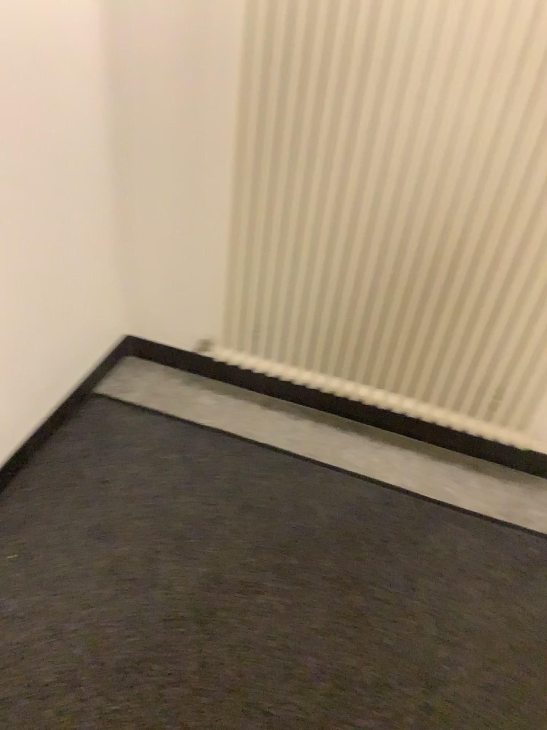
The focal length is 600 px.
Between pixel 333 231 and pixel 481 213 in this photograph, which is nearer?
pixel 481 213

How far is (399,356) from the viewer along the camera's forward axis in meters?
1.84

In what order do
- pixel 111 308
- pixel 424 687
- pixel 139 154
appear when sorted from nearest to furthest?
pixel 424 687 → pixel 139 154 → pixel 111 308

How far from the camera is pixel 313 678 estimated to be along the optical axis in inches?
53.4

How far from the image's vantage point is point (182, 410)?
200 centimetres

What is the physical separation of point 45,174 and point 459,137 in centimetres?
98

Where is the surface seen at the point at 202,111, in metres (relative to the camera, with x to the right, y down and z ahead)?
(-0.19, -0.68, 1.66)

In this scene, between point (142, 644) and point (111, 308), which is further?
point (111, 308)

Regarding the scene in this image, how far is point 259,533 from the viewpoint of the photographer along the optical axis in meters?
1.65

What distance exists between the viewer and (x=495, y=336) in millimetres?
1653

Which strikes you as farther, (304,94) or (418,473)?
(418,473)

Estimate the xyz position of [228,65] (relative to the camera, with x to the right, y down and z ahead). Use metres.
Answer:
(-0.12, -0.76, 1.57)

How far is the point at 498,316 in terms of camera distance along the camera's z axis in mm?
1627

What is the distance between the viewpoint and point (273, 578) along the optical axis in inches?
60.6

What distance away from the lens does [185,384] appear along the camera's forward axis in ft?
6.95

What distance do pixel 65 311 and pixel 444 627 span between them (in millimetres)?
1295

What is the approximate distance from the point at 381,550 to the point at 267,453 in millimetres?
459

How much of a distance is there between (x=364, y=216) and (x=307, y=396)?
2.34 ft

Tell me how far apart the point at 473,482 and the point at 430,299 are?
0.61m

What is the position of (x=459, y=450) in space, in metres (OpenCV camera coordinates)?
(0.62, 0.31, 2.00)

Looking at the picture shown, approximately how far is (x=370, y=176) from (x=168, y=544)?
3.60 ft

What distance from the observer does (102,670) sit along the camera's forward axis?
1.32 metres

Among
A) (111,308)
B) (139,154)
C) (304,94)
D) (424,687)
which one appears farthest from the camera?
(111,308)
